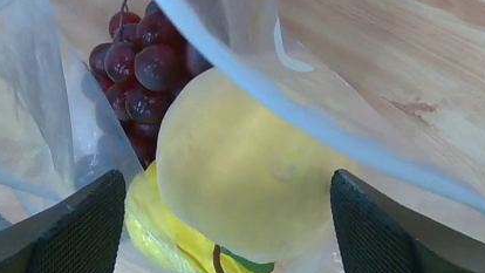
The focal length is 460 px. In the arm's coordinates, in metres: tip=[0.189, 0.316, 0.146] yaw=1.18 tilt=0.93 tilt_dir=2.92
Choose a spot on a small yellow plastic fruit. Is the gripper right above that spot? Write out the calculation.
Small yellow plastic fruit: at (243, 175)
Going straight down, the gripper lands at: (228, 187)
Offset right in the picture ≈ 0.005 m
Offset up in the picture ≈ 0.004 m
Picture right, in the arm's axes = (cos(yaw), sin(yaw)) = (cos(1.18), sin(1.18)) = (0.381, 0.925)
Picture up, in the arm's axes = (-sin(yaw), cos(yaw)) = (-0.925, 0.381)
Move = offset right * picture right + offset up * picture up = 0.005 * (0.381, 0.925) + 0.004 * (-0.925, 0.381) = (-0.002, 0.006) m
Target = tip + move = (0.189, 0.316) + (-0.002, 0.006) = (0.187, 0.322) m
Distance to move = sqrt((-0.002)^2 + 0.006^2) = 0.006 m
Lined up (within 0.02 m)? 0.006 < 0.02, so yes
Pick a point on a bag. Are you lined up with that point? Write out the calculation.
Bag: at (32, 132)
Going straight down, the gripper lands at: (228, 187)
Offset right in the picture ≈ -0.166 m
Offset up in the picture ≈ 0.023 m
Picture right, in the arm's axes = (cos(yaw), sin(yaw)) = (cos(1.18), sin(1.18)) = (0.381, 0.925)
Picture up, in the arm's axes = (-sin(yaw), cos(yaw)) = (-0.925, 0.381)
Move = offset right * picture right + offset up * picture up = -0.166 * (0.381, 0.925) + 0.023 * (-0.925, 0.381) = (-0.085, -0.145) m
Target = tip + move = (0.189, 0.316) + (-0.085, -0.145) = (0.104, 0.171) m
Distance to move = sqrt((-0.085)^2 + (-0.145)^2) = 0.168 m
Lined up (within 0.02 m)? 0.168 >= 0.02, so no
